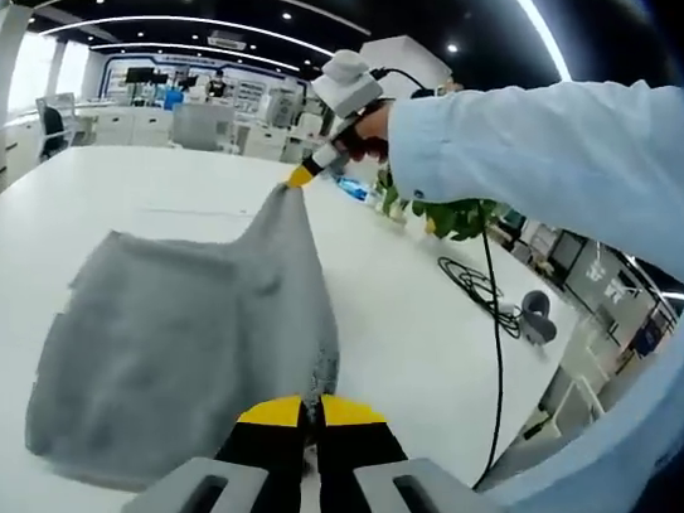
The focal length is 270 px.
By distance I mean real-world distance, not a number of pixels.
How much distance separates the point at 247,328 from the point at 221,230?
0.239 m

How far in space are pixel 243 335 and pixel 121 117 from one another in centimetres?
282.1

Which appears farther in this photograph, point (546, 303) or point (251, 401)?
point (546, 303)

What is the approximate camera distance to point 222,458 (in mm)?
54

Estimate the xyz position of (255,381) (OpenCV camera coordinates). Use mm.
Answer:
(-80, 116, 221)

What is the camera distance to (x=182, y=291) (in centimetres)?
27.9

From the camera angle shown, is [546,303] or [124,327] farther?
[546,303]

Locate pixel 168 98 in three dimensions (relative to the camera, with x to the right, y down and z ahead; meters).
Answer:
(-2.093, -2.034, 2.384)

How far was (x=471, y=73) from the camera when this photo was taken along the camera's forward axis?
119.57 inches

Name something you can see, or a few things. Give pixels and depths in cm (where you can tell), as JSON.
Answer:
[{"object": "light blue sleeve", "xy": [533, 145], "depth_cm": 16.4}, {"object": "round white table", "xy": [15, 233]}]

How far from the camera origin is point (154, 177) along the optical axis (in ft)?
1.809

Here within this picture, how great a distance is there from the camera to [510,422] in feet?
0.937

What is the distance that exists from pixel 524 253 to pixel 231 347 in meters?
4.457

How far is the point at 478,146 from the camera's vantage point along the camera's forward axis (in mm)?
203

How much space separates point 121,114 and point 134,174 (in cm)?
223.1

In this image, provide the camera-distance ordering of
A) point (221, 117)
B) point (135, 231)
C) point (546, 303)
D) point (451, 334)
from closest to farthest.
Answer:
point (135, 231) → point (451, 334) → point (546, 303) → point (221, 117)

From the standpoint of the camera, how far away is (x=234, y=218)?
49.8 centimetres

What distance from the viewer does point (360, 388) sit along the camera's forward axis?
0.263 meters
